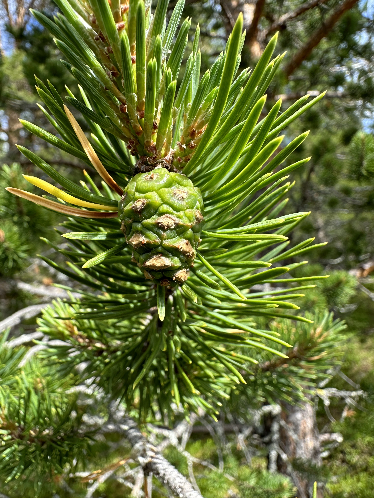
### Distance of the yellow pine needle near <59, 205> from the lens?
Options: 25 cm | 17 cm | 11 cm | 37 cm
11 cm

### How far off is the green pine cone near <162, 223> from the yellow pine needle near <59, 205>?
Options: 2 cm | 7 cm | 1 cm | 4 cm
4 cm

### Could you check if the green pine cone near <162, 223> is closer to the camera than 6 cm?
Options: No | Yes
No

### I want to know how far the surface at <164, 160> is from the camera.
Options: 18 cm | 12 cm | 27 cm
12 cm

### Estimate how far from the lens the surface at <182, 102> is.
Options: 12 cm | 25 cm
12 cm

